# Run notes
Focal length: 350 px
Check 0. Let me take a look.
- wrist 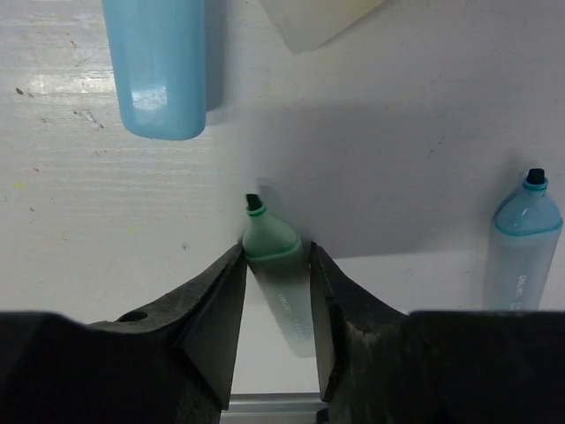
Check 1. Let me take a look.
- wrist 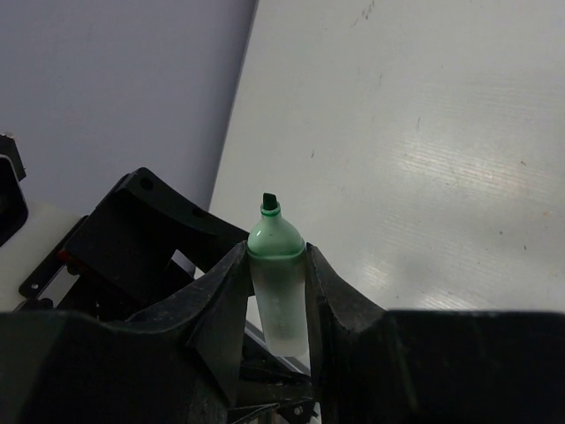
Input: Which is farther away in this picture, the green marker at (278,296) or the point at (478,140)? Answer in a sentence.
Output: Comparing how far the green marker at (278,296) and the point at (478,140) are from the camera, the farther is the point at (478,140).
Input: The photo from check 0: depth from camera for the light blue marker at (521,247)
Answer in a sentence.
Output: Measured from the camera, the light blue marker at (521,247) is 13.5 cm away.
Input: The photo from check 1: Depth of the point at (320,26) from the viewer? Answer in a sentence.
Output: The range from the camera to the point at (320,26) is 53.7 cm.
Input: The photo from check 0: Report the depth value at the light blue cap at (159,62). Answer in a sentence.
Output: The light blue cap at (159,62) appears at a camera distance of 8.8 cm.
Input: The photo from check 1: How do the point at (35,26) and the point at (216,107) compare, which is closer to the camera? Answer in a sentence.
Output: Of the point at (35,26) and the point at (216,107), the shallower in depth is the point at (35,26).
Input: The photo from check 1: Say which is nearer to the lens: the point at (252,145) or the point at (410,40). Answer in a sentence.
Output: Checking the point at (252,145) against the point at (410,40), the one with less depth is the point at (410,40).
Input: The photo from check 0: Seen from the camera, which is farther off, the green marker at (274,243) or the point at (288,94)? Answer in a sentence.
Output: Of the green marker at (274,243) and the point at (288,94), the one farther from the camera is the green marker at (274,243).
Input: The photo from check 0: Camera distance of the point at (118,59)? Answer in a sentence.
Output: The distance between the lens and the point at (118,59) is 8.7 cm.
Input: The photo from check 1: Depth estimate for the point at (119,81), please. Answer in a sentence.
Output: Seen from the camera, the point at (119,81) lies at a depth of 55.5 cm.
